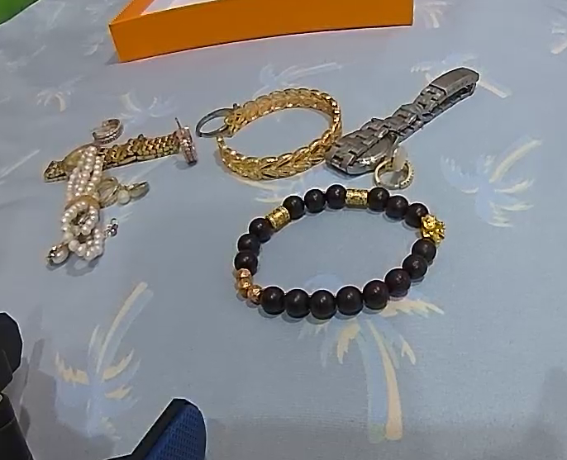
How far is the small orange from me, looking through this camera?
I don't see the small orange anywhere in the frame.
Point to the silver watch, then give the depth in m.
[402, 121], 0.218 metres
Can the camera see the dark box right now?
No.
